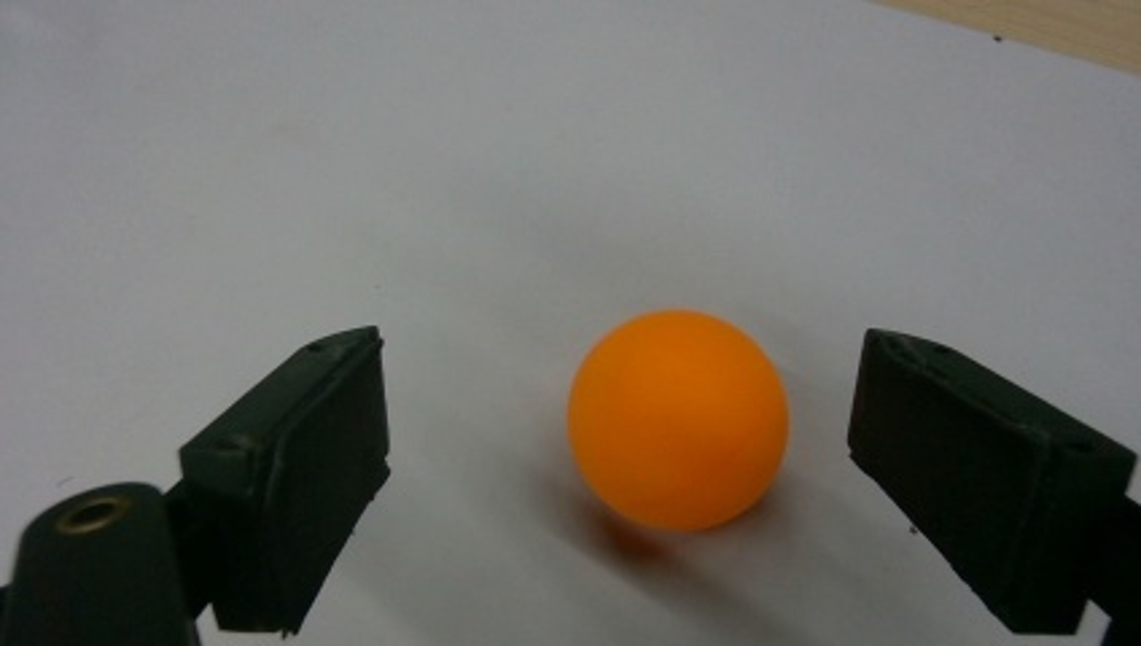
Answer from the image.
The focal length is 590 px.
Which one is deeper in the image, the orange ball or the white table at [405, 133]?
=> The white table.
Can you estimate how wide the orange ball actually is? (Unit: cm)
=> 3.8 cm.
